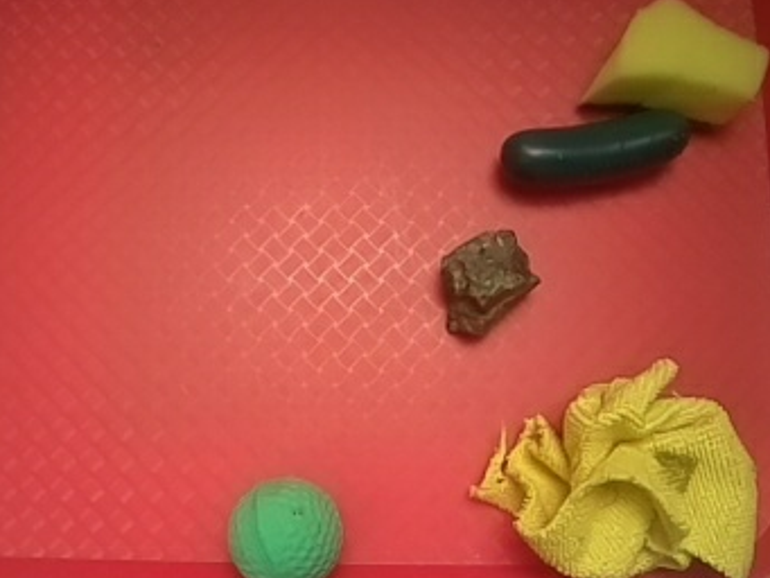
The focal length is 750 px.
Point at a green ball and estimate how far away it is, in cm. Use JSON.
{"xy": [287, 533], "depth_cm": 25.3}
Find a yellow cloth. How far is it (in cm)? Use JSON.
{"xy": [628, 482], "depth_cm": 25.4}
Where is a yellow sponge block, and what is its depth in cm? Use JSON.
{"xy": [676, 59], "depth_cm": 26.6}
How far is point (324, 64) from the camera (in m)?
0.305
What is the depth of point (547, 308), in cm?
29.3
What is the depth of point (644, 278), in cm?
29.3
